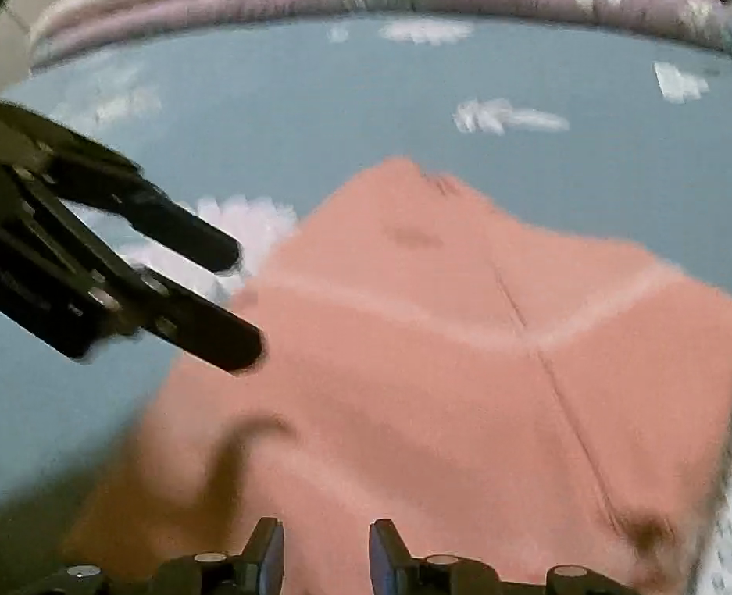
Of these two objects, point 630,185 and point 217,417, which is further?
point 630,185

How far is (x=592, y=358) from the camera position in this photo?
0.223 metres

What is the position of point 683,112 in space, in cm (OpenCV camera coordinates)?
(34.4, -21.4, 53.6)

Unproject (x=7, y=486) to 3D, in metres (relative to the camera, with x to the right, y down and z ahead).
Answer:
(-0.191, 0.095, 0.250)

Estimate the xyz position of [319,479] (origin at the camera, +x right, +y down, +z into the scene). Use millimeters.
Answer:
(-16, 65, 199)

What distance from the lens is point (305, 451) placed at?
0.209 meters

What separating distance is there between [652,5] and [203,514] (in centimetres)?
95.6

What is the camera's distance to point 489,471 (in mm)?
192

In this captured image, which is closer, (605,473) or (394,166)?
(605,473)

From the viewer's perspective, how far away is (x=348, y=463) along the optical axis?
20.3 centimetres

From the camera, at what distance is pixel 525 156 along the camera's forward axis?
46.9cm

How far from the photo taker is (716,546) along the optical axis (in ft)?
0.630

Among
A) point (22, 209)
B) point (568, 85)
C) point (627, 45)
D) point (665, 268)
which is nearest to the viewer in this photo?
point (22, 209)

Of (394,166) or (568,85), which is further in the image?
(568,85)

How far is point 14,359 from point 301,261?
211 millimetres

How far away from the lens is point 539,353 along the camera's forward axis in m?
0.226

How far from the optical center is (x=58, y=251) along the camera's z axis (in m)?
0.143

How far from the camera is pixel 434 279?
10.81 inches

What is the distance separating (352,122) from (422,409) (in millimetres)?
413

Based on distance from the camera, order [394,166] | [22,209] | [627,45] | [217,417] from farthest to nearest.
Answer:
[627,45], [394,166], [217,417], [22,209]

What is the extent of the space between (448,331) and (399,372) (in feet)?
0.097

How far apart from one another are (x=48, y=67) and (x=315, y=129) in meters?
1.132

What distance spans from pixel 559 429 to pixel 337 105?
495mm
